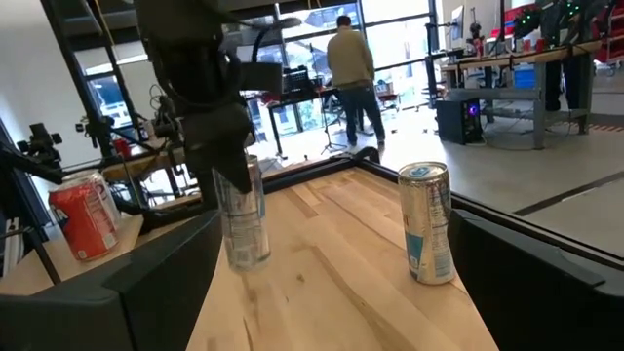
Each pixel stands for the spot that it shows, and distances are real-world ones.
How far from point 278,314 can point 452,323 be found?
19.0 centimetres

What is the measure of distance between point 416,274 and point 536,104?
10.094 ft

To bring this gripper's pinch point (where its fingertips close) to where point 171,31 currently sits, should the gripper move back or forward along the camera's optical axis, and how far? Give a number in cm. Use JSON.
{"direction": "forward", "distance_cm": 11.9}

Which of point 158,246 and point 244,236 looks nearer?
point 158,246

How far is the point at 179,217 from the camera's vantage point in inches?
28.22

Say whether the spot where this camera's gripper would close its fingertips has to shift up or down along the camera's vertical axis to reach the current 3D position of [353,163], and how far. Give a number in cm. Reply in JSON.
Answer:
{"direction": "up", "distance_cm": 5.4}

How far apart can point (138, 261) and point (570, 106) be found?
3849 mm

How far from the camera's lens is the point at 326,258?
46.3cm

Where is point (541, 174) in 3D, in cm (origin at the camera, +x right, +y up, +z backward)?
(177.6, 2.2, -242.0)

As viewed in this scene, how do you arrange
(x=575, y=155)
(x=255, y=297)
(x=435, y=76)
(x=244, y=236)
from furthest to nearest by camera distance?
(x=435, y=76), (x=575, y=155), (x=255, y=297), (x=244, y=236)

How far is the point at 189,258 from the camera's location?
0.084m

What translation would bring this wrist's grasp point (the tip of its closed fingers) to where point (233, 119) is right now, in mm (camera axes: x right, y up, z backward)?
(-77, 67, -160)

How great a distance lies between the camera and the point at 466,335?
0.294 meters

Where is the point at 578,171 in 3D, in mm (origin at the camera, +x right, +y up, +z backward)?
(2009, 44, -2355)

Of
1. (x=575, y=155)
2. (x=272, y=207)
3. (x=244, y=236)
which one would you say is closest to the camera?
(x=244, y=236)

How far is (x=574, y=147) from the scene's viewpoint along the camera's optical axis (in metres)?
2.766

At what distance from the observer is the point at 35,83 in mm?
2899

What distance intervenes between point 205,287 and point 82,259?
0.536m

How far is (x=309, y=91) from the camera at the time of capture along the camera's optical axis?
12.334ft

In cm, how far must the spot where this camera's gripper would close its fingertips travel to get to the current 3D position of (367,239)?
39.4

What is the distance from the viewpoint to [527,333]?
0.072 meters

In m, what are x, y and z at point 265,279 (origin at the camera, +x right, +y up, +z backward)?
(-0.064, -0.144, -0.445)

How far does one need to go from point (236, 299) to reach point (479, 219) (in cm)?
38.2

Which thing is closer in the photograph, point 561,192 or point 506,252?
point 506,252

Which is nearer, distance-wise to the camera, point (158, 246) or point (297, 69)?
point (158, 246)

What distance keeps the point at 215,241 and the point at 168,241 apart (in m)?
0.022

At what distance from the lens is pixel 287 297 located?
398 mm
